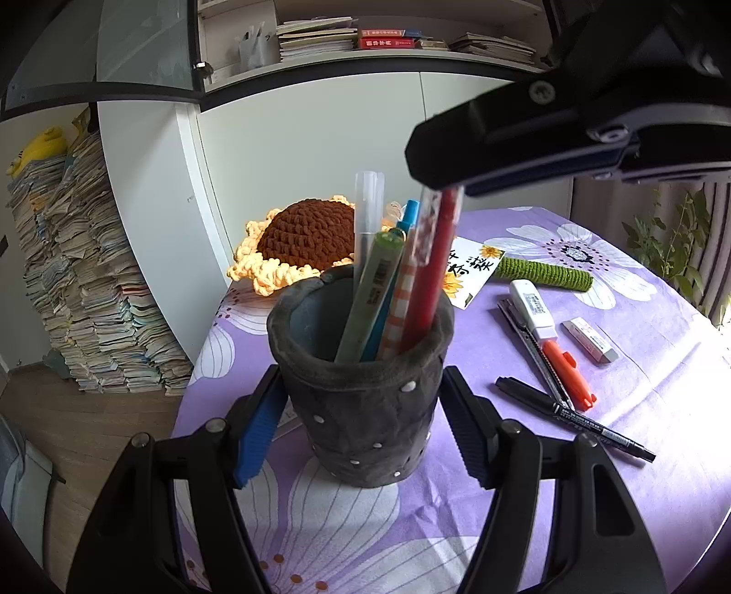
(1) Tell me how far into the scene the red pen seen at (x=430, y=270) sits, measured from the camera. (Unit: centimetres)
Solution: 8.4
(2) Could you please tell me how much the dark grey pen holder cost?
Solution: I can't tell its price from the photo.
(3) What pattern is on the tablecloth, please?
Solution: Large white flowers on purple.
(4) So how far away from us is point (x=263, y=167) in this picture in centimetres?
Solution: 55.2
(5) Judging by depth only, is the dark grey pen holder seen at (x=366, y=402) nearer to the viewer than the black marker seen at (x=571, y=416)? Return a boolean.
Solution: true
(6) Is the checked pen seen at (x=402, y=302) nearer to the point the photo was taken from than the crochet sunflower seen at (x=306, y=238)? Return a boolean.
Solution: true
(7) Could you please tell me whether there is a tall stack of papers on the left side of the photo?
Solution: Yes, there is.
